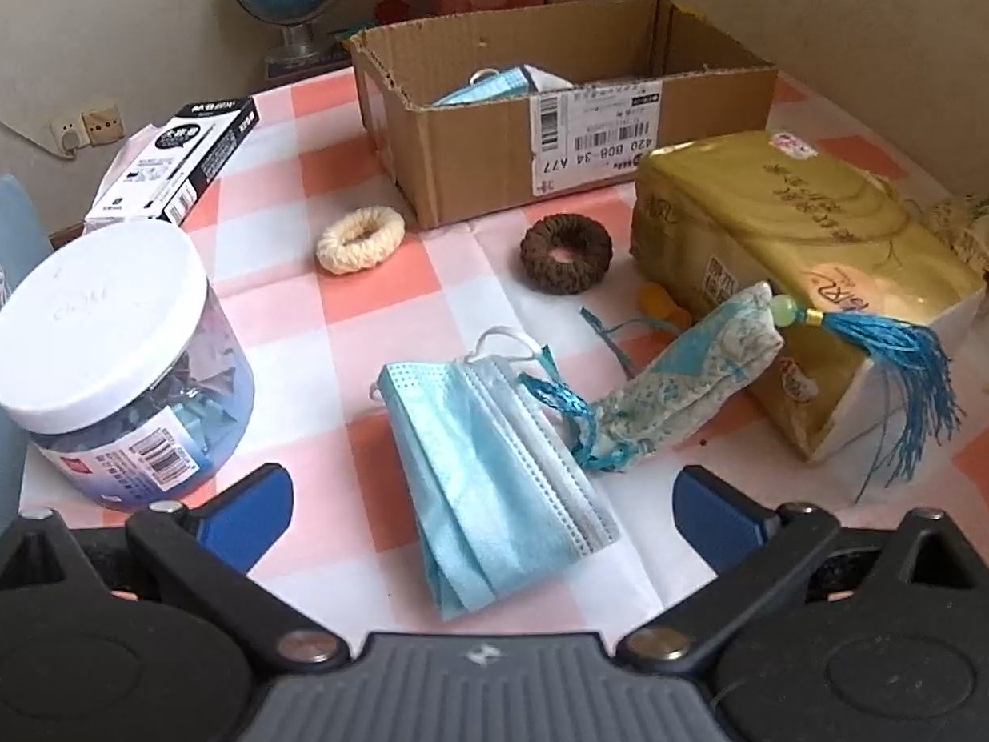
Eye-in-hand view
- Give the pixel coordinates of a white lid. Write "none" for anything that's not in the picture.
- (114, 368)
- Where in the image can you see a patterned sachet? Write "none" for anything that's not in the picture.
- (682, 375)
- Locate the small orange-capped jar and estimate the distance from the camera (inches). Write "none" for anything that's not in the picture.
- none
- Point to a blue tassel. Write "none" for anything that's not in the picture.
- (905, 368)
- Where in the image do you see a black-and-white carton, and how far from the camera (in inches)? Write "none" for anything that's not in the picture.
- (178, 166), 13.4 inches
